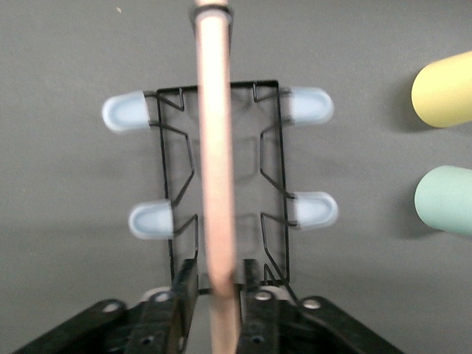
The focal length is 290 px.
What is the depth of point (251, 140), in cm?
32.4
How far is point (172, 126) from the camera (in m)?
0.319
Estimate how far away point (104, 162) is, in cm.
31.7
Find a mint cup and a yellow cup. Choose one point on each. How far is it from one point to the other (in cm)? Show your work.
Mint cup: pixel (443, 195), depth ≈ 30.1 cm
Yellow cup: pixel (441, 91), depth ≈ 28.9 cm
Gap across the image ≈ 10.7 cm
Depth gap = 30.1 − 28.9 = 1.2 cm
Distance = √(gap across the image² + depth gap²) = √(10.7² + 1.2²) = 10.8 cm
